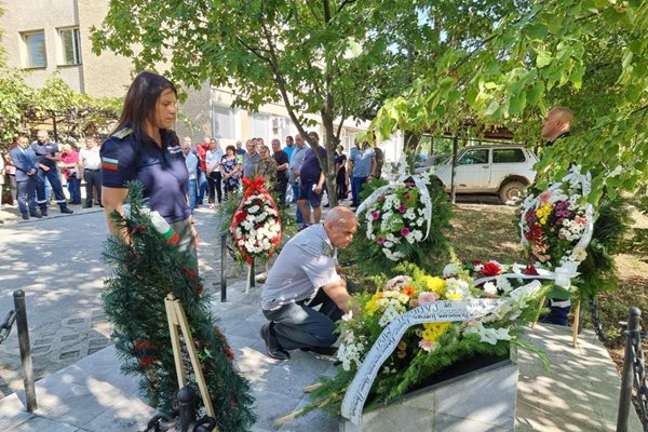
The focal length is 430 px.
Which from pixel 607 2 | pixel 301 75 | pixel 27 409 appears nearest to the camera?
pixel 607 2

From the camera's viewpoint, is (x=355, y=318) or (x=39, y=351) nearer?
(x=355, y=318)

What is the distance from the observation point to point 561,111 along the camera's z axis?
355 centimetres

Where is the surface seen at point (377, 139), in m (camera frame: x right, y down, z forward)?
(0.25, -0.36, 2.07)

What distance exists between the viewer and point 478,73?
1611mm

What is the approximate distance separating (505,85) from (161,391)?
1957mm

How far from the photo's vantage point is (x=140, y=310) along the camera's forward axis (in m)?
1.87

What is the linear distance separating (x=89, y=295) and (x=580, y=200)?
5.05 meters

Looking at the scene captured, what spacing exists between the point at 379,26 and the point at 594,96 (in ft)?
9.43

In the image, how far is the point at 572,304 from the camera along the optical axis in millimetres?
3748

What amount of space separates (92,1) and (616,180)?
21.0 meters

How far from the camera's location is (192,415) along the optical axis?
1.65 m

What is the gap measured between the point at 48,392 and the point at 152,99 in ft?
6.95

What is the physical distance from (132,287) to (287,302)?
1.74 m

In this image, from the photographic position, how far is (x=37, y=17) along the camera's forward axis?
18.9m

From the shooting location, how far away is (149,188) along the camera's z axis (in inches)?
99.3

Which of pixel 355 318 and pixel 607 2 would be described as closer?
pixel 607 2

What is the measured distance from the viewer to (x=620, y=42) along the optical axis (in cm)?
519

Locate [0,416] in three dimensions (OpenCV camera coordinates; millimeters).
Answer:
(-2016, 1248, 2707)

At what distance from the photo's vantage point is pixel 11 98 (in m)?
10.6

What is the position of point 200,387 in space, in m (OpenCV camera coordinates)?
(-0.51, 0.70, 1.77)

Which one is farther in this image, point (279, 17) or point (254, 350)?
point (279, 17)

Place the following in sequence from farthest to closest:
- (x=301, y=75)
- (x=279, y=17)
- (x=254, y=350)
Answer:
1. (x=279, y=17)
2. (x=301, y=75)
3. (x=254, y=350)
